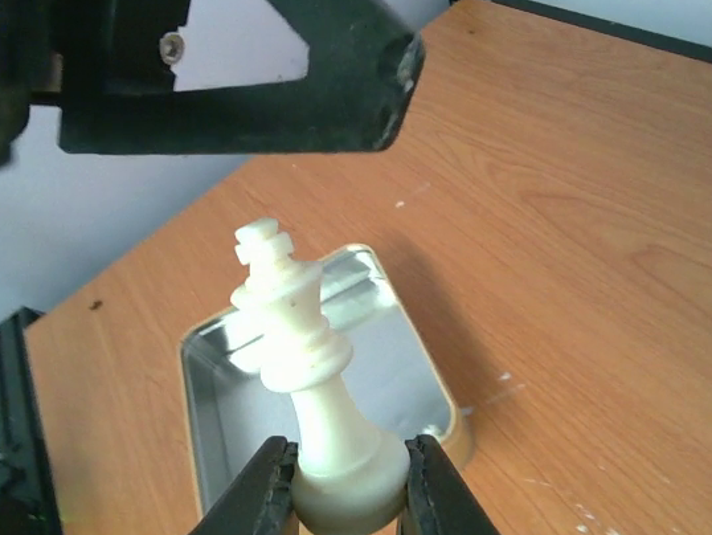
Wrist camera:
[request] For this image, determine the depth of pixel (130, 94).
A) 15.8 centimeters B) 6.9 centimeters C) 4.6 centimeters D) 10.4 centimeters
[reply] D
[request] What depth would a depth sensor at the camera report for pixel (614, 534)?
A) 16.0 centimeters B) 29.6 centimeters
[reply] B
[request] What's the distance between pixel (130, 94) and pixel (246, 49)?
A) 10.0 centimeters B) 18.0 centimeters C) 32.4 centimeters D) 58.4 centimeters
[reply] D
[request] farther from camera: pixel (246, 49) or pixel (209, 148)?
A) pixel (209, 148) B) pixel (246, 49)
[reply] B
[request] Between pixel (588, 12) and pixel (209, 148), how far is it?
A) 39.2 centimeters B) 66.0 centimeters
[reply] B
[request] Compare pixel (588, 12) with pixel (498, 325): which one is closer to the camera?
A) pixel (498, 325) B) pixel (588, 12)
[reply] A
